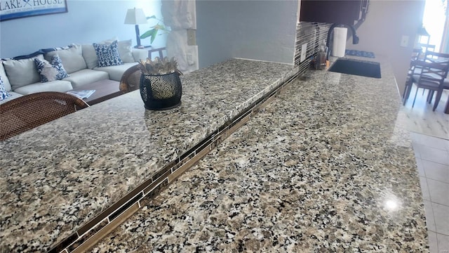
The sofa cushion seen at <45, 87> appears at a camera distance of 3.67m.
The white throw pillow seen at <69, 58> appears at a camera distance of 4.16m.
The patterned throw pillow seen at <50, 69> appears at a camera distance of 3.80m.
